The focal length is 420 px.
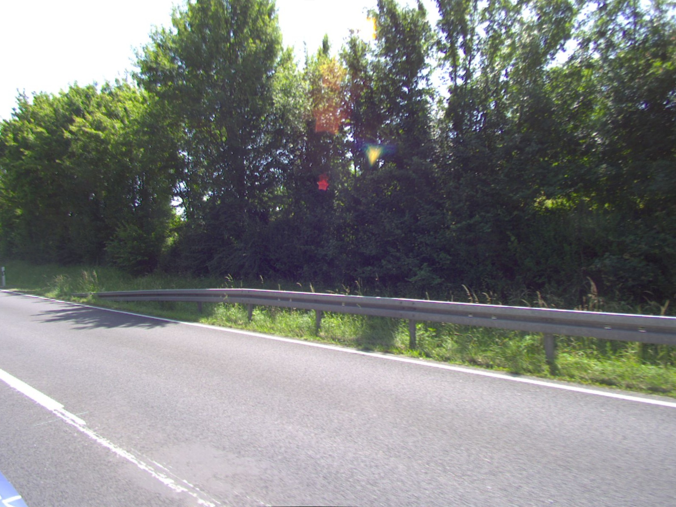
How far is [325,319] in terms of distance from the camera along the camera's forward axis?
11.4 metres

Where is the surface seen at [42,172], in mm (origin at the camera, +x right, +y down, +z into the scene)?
(-19563, -5211, 26734)

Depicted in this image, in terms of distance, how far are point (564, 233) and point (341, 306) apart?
197 inches

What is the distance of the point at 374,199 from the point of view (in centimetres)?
1150

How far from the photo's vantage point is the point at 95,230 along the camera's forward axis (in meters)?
25.3

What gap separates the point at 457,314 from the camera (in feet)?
20.8

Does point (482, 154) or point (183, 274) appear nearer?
point (482, 154)

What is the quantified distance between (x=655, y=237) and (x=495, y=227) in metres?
2.75

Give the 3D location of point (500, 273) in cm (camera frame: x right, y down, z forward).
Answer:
(381, 46, 1020)

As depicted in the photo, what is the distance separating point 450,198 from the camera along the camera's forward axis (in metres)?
10.2

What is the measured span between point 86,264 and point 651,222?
2776 cm

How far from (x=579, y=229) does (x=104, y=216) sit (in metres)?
24.9

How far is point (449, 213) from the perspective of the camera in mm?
10008

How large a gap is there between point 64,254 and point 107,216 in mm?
8598

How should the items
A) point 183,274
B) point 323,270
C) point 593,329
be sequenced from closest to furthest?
point 593,329, point 323,270, point 183,274

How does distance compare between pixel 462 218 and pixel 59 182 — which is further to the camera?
pixel 59 182

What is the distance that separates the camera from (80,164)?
22.7m

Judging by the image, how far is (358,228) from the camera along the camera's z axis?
13.1 meters

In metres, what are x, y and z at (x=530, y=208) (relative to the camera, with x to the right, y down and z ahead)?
(4.29, -0.99, 9.73)

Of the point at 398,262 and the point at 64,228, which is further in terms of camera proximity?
the point at 64,228

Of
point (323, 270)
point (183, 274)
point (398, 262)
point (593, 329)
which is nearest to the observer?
point (593, 329)

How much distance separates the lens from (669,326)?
4.96 meters

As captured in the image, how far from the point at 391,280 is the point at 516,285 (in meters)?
3.48
